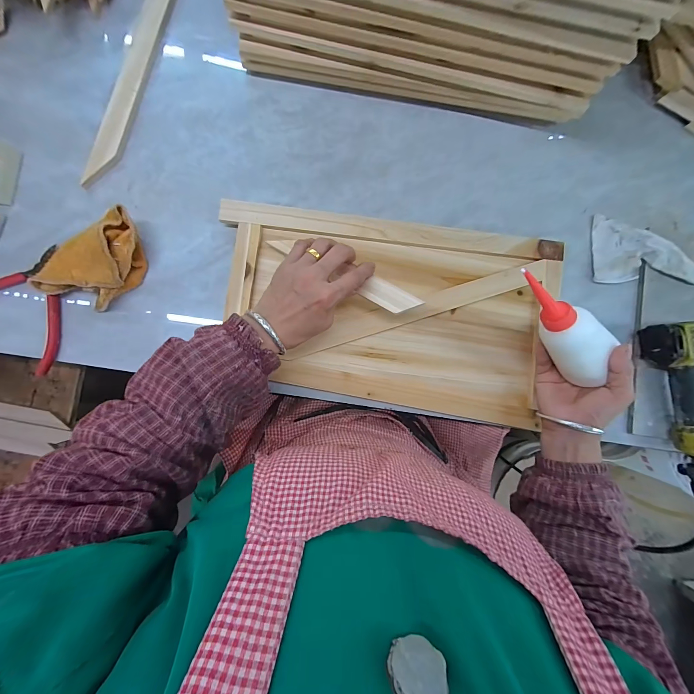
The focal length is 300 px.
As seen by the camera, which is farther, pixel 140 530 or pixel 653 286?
pixel 653 286

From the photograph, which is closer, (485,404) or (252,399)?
(252,399)

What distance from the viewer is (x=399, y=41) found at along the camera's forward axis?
1.182 ft

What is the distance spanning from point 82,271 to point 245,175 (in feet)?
0.73

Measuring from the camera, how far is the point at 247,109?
399 millimetres

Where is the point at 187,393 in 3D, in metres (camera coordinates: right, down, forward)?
(-0.135, 0.039, 0.253)

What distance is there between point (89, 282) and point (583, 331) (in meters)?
0.54

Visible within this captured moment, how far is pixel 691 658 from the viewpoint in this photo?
42.07 inches

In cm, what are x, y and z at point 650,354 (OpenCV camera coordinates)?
(41.0, 1.0, 40.4)

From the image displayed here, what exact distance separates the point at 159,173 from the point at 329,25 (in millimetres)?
270

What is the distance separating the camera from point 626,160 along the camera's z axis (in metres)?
0.44

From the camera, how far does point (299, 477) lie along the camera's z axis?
0.22 metres

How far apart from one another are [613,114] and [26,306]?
2.791 ft

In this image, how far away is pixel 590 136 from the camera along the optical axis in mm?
434

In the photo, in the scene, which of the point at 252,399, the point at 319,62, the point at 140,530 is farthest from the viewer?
the point at 319,62

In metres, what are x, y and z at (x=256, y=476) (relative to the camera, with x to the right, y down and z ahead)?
(-0.065, 0.093, 0.216)

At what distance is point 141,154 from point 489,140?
470mm

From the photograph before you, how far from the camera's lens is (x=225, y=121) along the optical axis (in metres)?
0.40

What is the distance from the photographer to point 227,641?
0.13 metres

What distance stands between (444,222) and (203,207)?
32.2 centimetres

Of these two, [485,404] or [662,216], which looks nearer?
[485,404]

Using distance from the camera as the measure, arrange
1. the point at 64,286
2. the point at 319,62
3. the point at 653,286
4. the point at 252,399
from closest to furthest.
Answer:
the point at 252,399, the point at 64,286, the point at 319,62, the point at 653,286

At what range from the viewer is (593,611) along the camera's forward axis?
0.27m
